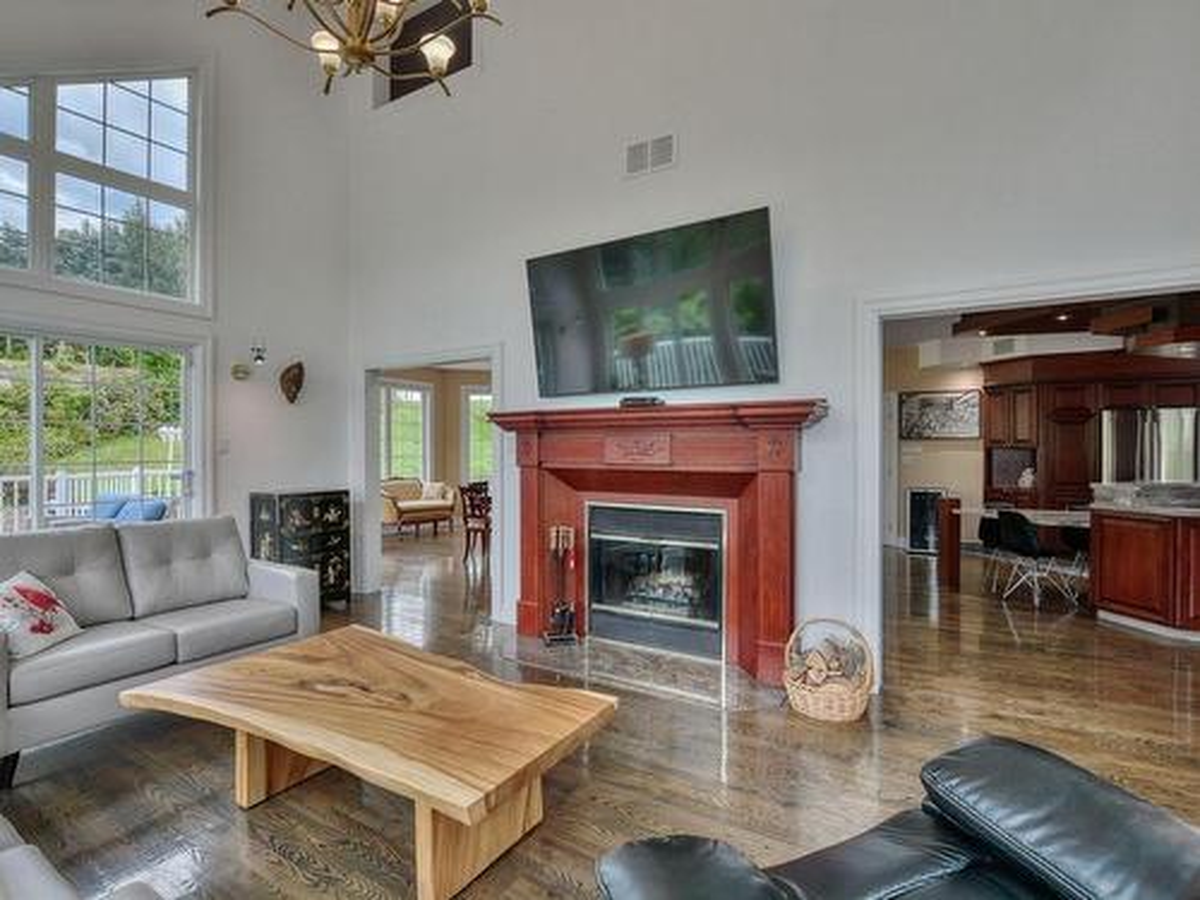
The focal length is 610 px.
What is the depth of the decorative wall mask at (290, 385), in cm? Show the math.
Edges: (297, 360), (288, 403)
Physical size: about 37.0 cm
Size in pixels = sqrt((297 - 288)^2 + (403 - 360)^2) = 44 px
Depth = focal length * physical size / size in pixels = 610 * 37.0 / 44 = 513.0 cm
